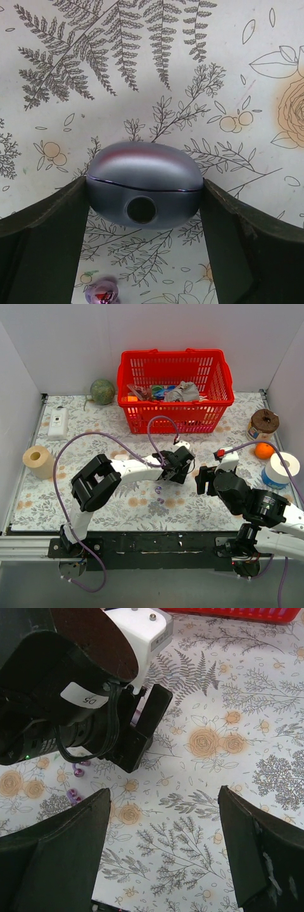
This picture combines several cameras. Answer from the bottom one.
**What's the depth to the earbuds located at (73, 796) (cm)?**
About 35 cm

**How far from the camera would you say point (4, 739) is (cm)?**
About 17 cm

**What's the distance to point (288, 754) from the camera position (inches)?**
About 13 in

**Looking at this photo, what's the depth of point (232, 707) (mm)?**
About 353 mm

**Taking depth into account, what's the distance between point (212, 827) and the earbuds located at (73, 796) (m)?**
About 0.19 m

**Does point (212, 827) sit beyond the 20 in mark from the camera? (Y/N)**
N

